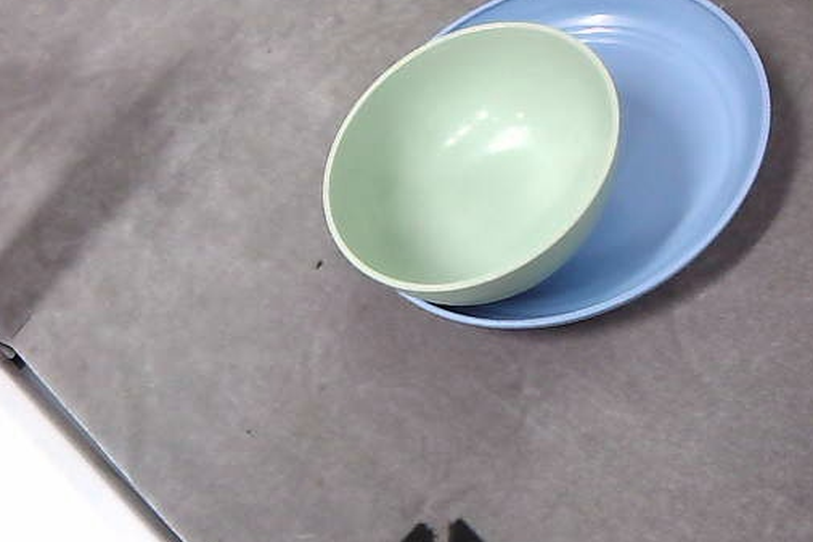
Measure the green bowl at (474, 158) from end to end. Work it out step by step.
Physical size ≈ 13.5 cm
Edge pixels: (418, 296), (527, 22)
Size in the image = √((527 − 418)² + (296 − 22)²) = 295 px
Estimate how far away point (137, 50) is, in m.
0.541
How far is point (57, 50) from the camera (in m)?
0.583
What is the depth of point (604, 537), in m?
0.290
